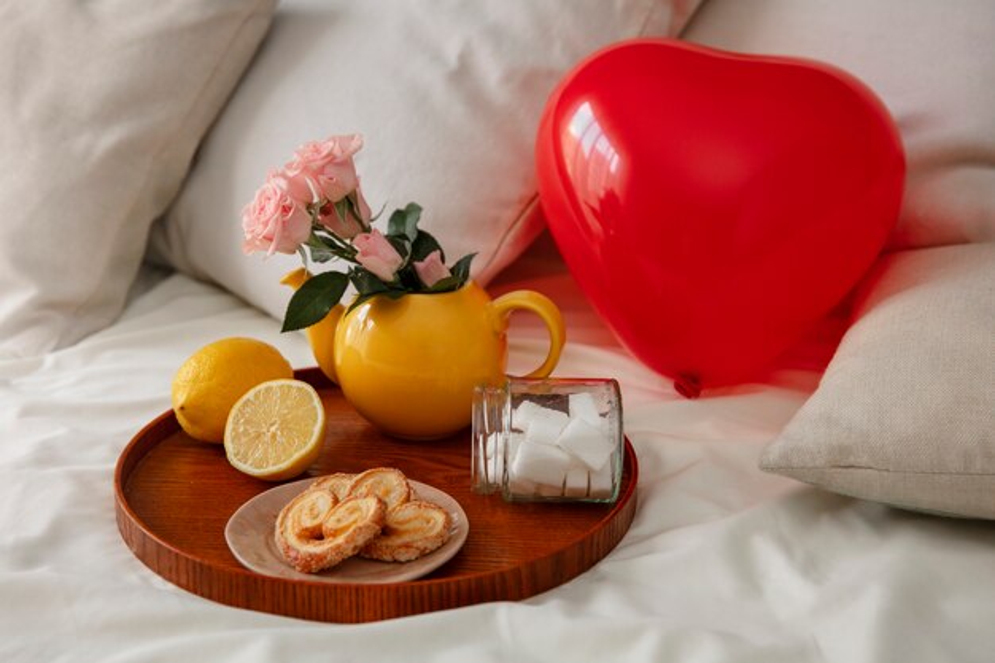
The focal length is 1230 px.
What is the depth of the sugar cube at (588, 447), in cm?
93.5
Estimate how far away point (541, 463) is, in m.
0.939
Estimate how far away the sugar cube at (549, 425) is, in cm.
94.4
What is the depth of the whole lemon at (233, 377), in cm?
106.9
